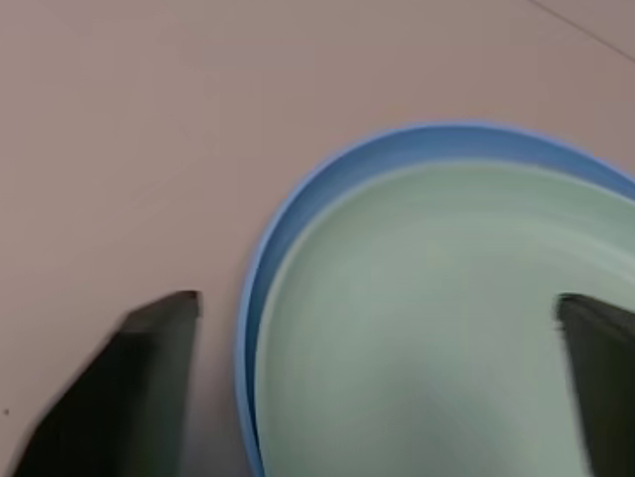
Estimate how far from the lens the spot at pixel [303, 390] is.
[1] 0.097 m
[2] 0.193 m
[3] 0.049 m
2
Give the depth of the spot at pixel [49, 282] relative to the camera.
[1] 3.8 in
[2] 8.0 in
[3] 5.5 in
2
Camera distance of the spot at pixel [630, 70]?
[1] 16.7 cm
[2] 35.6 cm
2
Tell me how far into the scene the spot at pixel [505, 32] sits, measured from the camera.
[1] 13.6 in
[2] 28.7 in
1
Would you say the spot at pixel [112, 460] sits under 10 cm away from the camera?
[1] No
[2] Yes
2
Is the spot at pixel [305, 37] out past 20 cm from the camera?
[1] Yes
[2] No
1
